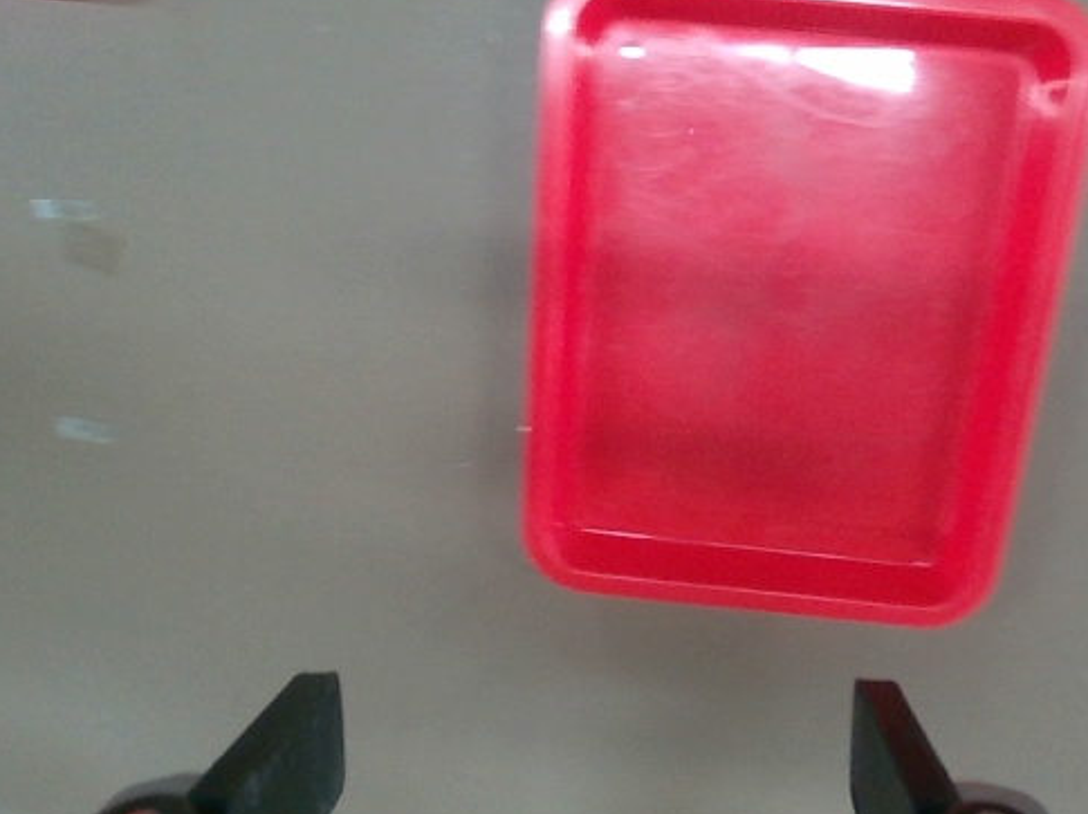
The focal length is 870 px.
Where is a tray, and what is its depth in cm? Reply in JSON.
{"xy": [815, 176], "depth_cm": 44.8}
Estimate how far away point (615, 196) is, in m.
0.457
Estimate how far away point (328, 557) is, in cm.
53.0
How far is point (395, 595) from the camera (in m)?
0.534
